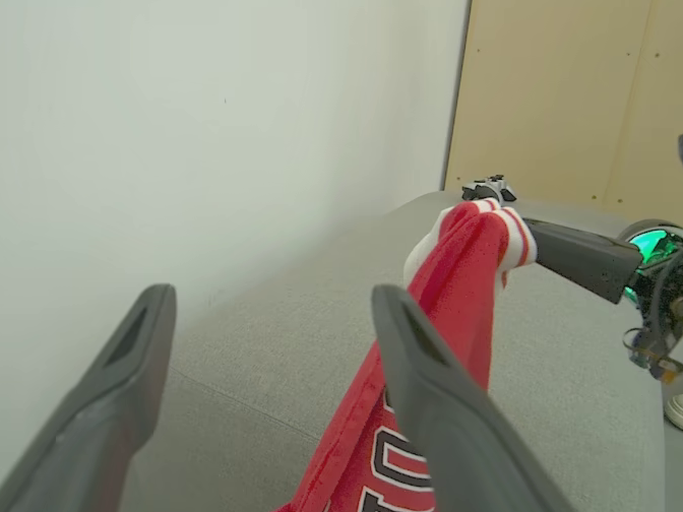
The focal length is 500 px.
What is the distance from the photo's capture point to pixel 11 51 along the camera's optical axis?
0.564m

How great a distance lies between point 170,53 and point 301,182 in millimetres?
503

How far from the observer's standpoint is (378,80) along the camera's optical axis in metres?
1.493

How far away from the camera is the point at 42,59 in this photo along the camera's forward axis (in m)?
0.601

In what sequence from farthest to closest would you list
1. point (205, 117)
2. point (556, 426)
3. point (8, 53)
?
point (205, 117), point (8, 53), point (556, 426)

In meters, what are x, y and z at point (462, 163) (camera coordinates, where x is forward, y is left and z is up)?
(2.183, -0.515, 0.396)

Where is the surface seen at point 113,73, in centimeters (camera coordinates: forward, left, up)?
(69.6, 33.8, 27.2)

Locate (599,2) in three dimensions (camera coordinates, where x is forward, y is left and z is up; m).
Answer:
(1.886, -0.938, 0.928)

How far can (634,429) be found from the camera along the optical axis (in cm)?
52.1

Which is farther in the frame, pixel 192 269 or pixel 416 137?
pixel 416 137

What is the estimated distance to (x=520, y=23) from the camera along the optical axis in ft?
6.533

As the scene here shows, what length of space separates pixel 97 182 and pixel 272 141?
1.500 ft

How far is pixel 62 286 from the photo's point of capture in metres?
0.693

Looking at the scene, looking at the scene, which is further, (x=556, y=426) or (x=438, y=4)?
(x=438, y=4)

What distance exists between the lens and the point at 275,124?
1.088 metres

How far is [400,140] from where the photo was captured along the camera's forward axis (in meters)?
1.744

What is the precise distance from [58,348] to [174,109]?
43.8 centimetres

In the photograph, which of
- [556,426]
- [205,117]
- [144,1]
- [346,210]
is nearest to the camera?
[556,426]

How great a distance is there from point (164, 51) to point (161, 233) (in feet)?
1.001

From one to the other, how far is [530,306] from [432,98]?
1386 mm

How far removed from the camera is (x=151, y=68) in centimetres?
75.6

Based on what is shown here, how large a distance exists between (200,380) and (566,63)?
6.460 feet
